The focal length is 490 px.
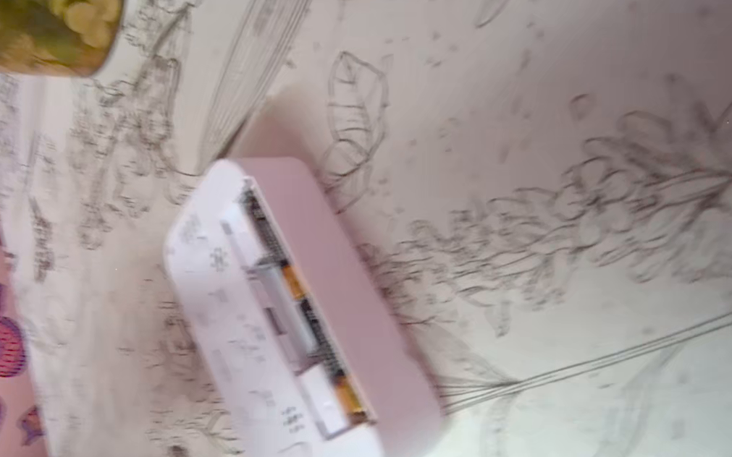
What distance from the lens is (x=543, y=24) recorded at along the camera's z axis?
0.582 ft

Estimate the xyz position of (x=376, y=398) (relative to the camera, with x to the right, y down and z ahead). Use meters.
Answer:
(0.003, 0.056, 0.173)

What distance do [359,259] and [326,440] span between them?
0.239 feet

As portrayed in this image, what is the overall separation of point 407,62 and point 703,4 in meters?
0.083

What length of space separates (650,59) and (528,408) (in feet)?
0.339

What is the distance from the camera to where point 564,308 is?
17.6cm

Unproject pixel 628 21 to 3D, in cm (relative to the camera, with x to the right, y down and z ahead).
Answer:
(6.8, -5.1, 16.6)

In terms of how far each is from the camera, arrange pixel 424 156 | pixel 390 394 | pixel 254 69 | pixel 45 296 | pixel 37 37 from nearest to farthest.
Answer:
pixel 390 394
pixel 424 156
pixel 254 69
pixel 37 37
pixel 45 296

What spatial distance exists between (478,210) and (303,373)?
8.4cm

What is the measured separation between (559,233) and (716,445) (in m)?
0.067

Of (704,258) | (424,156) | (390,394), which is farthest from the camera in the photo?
(424,156)

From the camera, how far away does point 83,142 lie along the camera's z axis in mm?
374

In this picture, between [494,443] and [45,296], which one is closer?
[494,443]

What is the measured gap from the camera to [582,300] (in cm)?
17.3

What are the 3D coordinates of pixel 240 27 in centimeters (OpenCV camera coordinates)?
(-6.6, -9.5, 25.6)

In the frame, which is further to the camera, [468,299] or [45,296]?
[45,296]

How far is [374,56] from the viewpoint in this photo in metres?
0.212

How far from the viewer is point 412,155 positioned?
8.06 inches

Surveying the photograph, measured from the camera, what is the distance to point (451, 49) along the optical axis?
0.636 ft

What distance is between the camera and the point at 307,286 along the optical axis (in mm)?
184

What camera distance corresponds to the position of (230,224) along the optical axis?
0.202m

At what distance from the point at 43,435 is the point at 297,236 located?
62.3 centimetres
